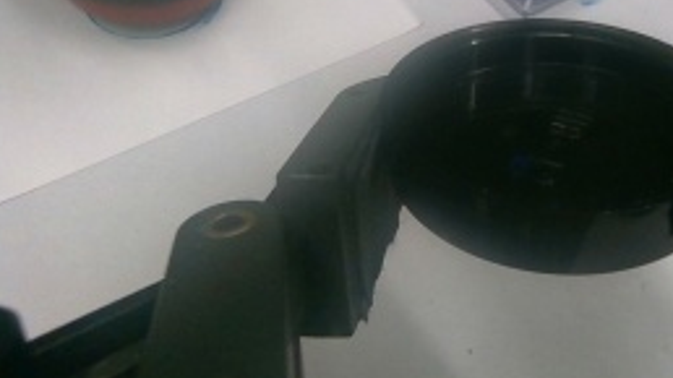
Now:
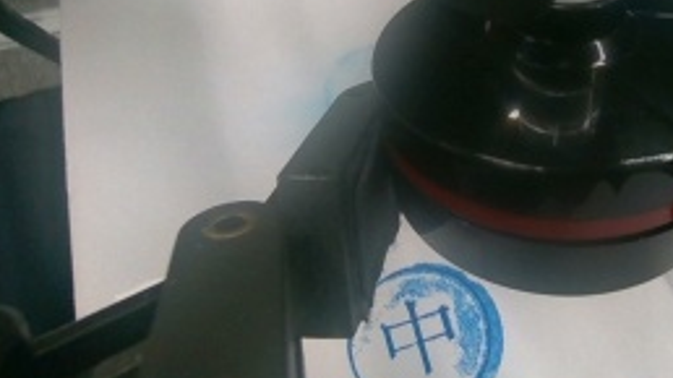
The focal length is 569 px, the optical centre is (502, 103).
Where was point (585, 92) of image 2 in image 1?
moved
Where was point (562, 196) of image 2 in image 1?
moved
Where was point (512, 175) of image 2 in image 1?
moved
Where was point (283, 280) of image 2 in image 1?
on the gripper
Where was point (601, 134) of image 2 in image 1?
moved
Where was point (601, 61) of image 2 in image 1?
moved
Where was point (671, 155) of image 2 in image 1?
moved
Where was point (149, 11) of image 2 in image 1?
out of view
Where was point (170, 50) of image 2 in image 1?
out of view
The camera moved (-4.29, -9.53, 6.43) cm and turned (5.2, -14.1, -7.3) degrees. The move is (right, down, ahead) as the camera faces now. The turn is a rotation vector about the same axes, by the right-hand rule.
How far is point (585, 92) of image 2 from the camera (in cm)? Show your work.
Match in image 1: it moved, so can't triangulate
Depth ≈ 7.5 cm
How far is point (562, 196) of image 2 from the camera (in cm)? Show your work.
Match in image 1: it moved, so can't triangulate
Depth ≈ 7.0 cm
